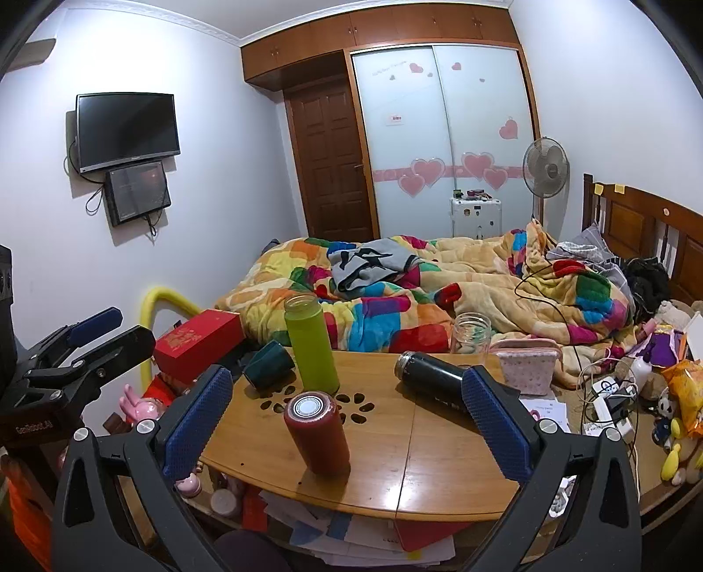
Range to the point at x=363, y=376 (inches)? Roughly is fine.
20 inches
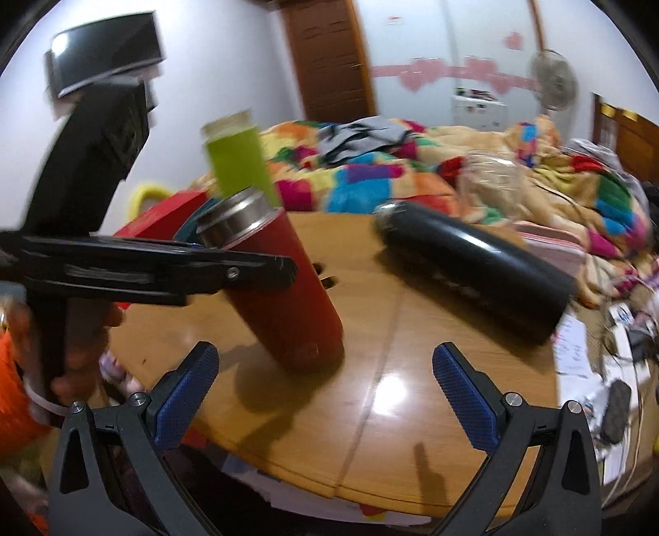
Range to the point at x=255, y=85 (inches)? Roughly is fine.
72 inches
